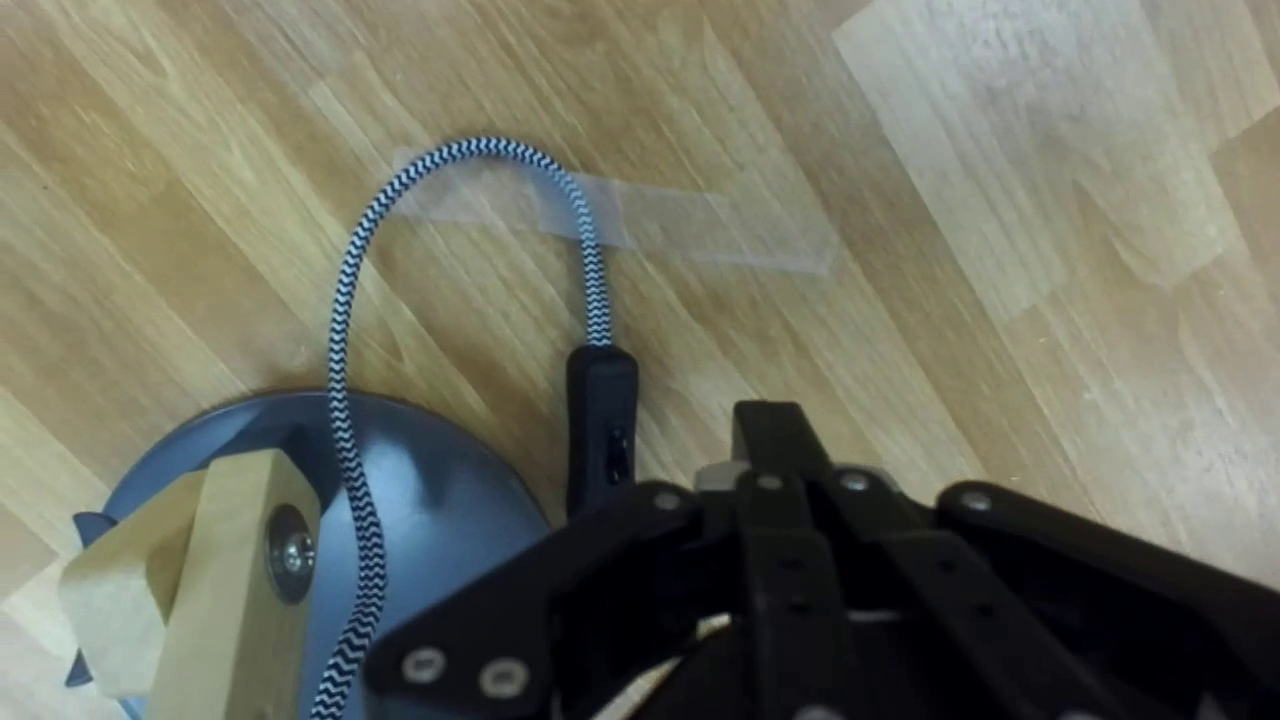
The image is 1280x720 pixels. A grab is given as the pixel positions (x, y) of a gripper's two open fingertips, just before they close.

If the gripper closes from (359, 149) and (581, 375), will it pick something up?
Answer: No

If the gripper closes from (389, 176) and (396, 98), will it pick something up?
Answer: No

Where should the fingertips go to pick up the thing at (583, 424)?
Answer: [[529, 359], [671, 349]]

